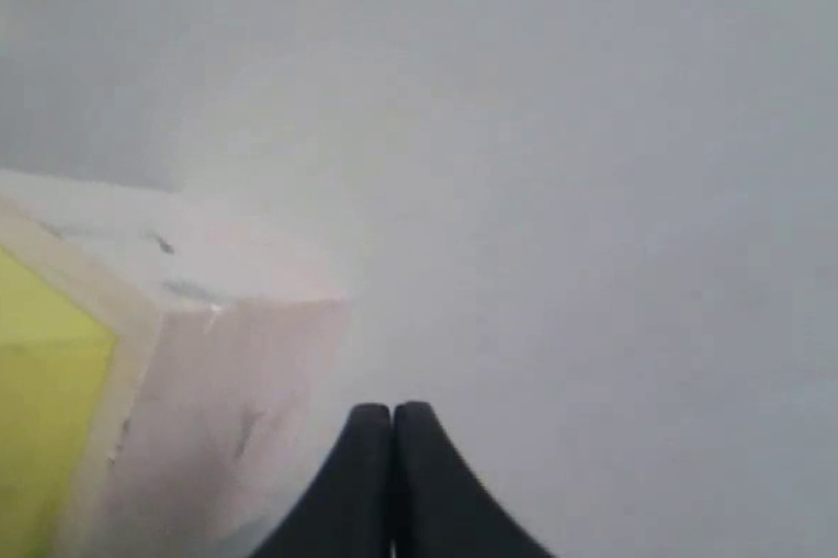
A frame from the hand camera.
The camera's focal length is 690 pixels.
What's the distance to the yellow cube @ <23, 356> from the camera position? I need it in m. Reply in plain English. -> Close to 0.136m.
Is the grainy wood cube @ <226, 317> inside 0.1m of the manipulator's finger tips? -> Yep.
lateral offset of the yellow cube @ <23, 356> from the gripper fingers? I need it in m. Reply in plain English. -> My estimate is 0.071m left.
